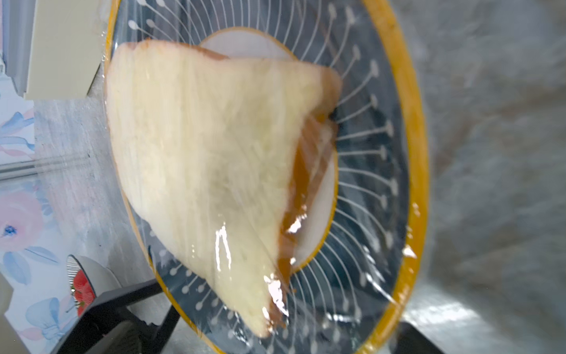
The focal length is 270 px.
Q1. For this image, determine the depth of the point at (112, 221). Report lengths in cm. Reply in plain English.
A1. The distance between the lens and the point at (112, 221) is 34.8 cm.

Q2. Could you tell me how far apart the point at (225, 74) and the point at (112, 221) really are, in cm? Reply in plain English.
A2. The Euclidean distance from the point at (225, 74) to the point at (112, 221) measures 33.5 cm.

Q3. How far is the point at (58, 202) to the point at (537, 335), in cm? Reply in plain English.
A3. The straight-line distance between the point at (58, 202) and the point at (537, 335) is 73.4 cm.

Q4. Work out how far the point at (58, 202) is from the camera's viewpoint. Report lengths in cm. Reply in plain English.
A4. The estimated depth of the point at (58, 202) from the camera is 55.2 cm.

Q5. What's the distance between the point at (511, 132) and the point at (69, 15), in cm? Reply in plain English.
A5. From the point at (511, 132) to the point at (69, 15) it is 27.3 cm.

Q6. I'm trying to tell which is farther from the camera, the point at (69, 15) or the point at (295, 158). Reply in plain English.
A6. Between the point at (69, 15) and the point at (295, 158), the more distant from the lens is the point at (69, 15).

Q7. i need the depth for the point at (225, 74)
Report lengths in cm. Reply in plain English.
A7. Seen from the camera, the point at (225, 74) lies at a depth of 10.3 cm.

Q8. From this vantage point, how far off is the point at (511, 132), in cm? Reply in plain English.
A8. Looking through the camera, the point at (511, 132) is about 8.7 cm away.

